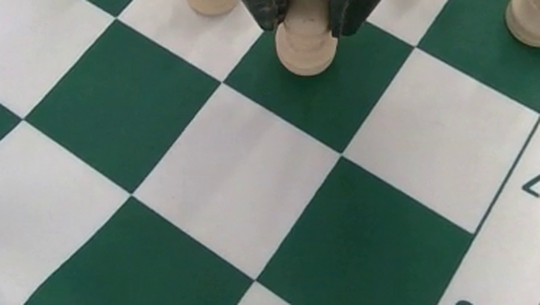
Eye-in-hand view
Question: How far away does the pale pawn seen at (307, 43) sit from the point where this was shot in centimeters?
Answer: Approximately 14.8 centimeters.

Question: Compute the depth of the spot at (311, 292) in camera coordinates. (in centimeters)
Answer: Looks like 14.6 centimeters.

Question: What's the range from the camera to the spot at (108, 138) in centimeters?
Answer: Around 16.3 centimeters.

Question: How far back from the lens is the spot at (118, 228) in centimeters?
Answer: Roughly 15.4 centimeters from the viewpoint.

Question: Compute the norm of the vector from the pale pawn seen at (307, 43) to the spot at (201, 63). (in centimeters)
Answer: I get 3.4 centimeters.

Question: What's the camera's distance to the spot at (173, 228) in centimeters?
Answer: It's roughly 15.3 centimeters from the lens.

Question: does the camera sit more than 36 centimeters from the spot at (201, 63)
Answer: no

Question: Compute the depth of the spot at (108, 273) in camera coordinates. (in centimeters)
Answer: It's roughly 15.0 centimeters from the lens.

